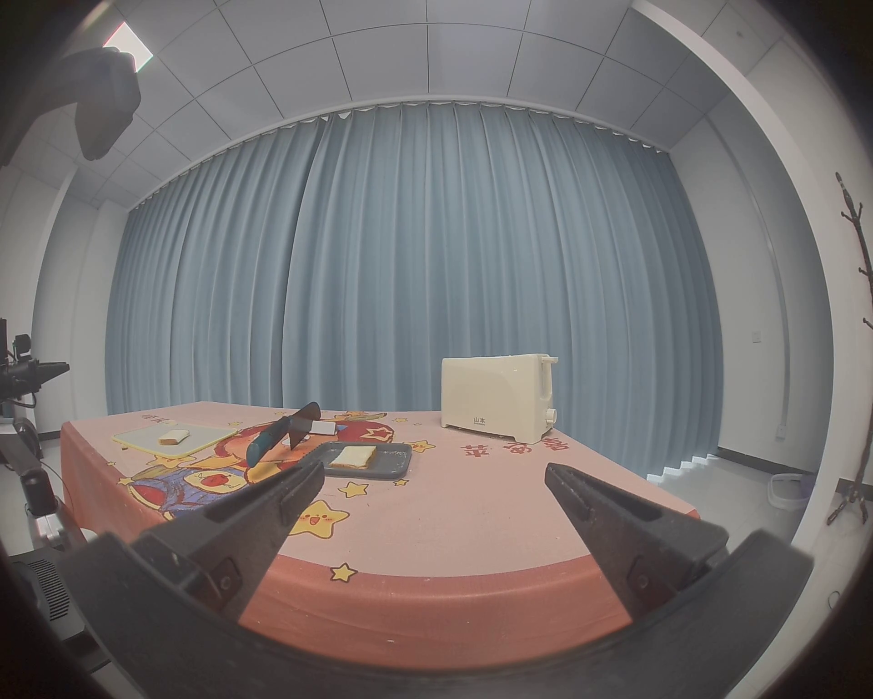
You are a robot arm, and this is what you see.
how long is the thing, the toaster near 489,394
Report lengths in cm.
It comes to about 23.3 cm.
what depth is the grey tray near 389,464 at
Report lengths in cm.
Looks like 32.2 cm.
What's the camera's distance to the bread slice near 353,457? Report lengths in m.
Approximately 0.325 m.
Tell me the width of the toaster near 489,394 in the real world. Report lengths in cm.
Looks like 15.0 cm.
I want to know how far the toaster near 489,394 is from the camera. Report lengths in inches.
Its depth is about 17.6 in.
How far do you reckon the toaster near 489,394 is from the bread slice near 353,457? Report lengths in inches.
Best guess: 10.6 in.
